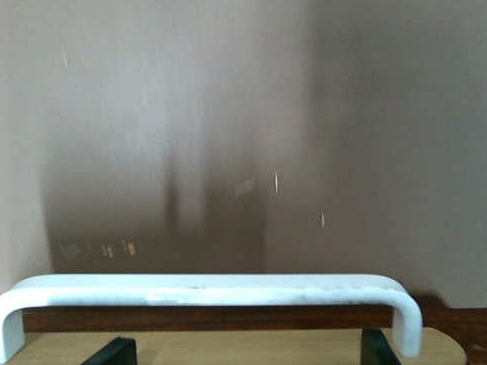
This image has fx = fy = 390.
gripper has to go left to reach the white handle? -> yes
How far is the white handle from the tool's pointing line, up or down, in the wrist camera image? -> 1.9 cm up
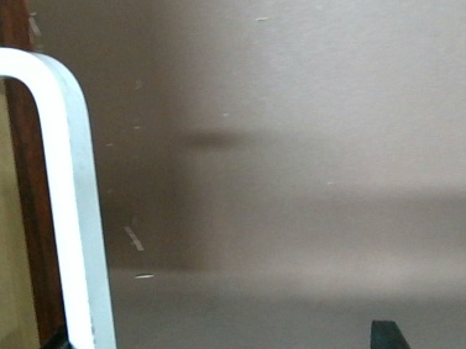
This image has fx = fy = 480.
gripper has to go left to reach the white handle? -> yes
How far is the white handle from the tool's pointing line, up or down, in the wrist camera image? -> 8.3 cm up
